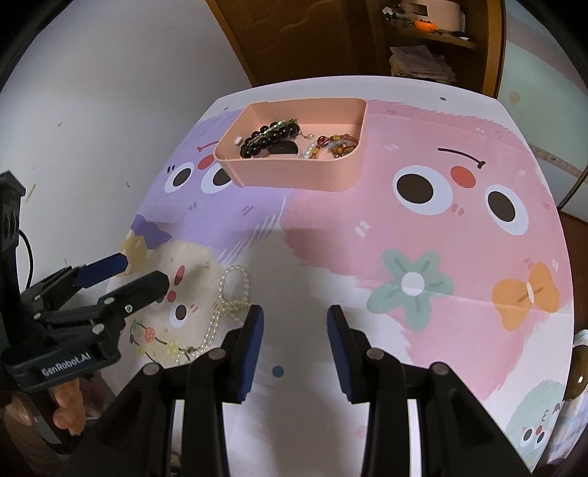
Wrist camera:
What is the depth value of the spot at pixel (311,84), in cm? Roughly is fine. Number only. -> 35
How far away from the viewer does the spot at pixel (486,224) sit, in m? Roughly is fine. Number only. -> 0.17
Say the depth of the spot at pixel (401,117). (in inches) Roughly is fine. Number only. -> 10
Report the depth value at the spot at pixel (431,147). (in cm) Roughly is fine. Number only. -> 22
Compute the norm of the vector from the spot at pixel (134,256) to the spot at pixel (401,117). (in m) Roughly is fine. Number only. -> 0.45
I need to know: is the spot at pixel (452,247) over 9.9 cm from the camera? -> yes
